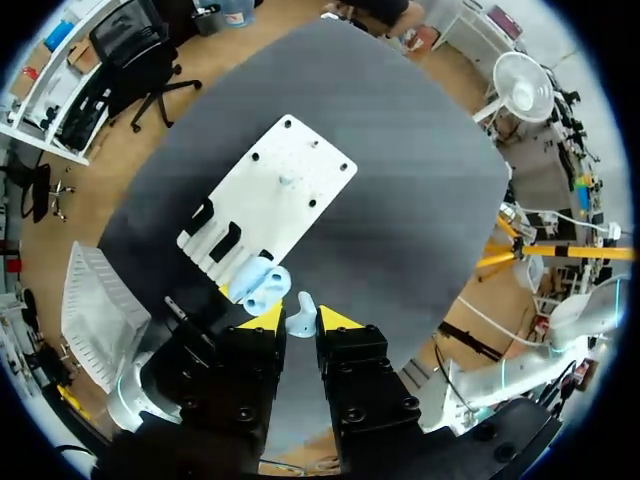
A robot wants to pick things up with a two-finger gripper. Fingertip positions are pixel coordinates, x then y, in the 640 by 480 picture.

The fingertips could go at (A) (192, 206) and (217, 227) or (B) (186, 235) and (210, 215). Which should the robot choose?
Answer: A

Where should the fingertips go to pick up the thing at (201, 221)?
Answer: [[195, 209], [211, 227]]

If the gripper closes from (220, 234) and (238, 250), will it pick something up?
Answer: Yes

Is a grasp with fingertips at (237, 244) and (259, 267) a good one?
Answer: No

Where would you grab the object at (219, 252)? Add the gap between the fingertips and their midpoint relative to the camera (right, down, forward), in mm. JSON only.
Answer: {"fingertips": [[219, 234], [239, 252]], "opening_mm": 44, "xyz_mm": [-122, 16, 310]}

